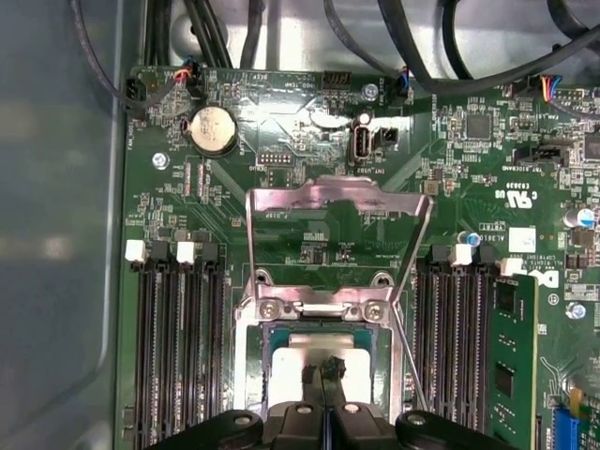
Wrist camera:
What is the direct line distance between point (18,425) and point (543,100)? Measure in millimetres. Roughly is fine.
Answer:
roughly 244 millimetres
how much further is point (555,207) than the green memory stick near (510,356) from the cam
Measure in millimetres. Roughly is fine.
Answer:
Just about 23 millimetres.
Give an estimate of the distance between the green memory stick near (510,356) and point (304,62). Measure in millimetres. Roughly is fine.
Answer:
approx 166 millimetres
What distance is point (18,425) from the camera at? Measure in millimetres. Roughly is fine.
Answer:
It's roughly 109 millimetres from the lens.
Tell me the distance from the viewpoint to point (436,228). Measure in millimetres. Roughly is fine.
Answer:
Depth: 174 millimetres.
Work out how far point (304,62) is from the camera's viewpoint. Measure in millimetres. Roughly is fine.
Answer:
The camera is 187 millimetres from point (304,62).
Where along the depth axis is point (214,63), counting from the camera? Measure in millimetres. Roughly is fine.
Answer:
About 181 millimetres from the camera.
Measure how far point (214,63) and point (154,163) are from each other. Measure in millimetres. Roughly is fine.
Answer:
58 millimetres or so.
